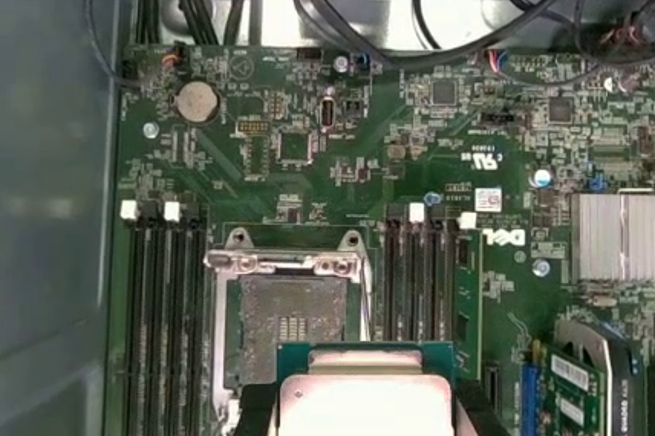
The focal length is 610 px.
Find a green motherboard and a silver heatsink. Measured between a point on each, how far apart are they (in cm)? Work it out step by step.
Green motherboard: at (311, 195), depth ≈ 30.0 cm
Silver heatsink: at (620, 230), depth ≈ 28.8 cm
Difference in the image plane ≈ 14.9 cm
Depth difference = 30.0 − 28.8 = 1.2 cm
Total distance = √(difference in the image plane² + depth difference²) = √(14.9² + 1.2²) = 14.9 cm
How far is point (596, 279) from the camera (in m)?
0.29
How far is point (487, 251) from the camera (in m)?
0.30
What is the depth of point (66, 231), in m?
0.25
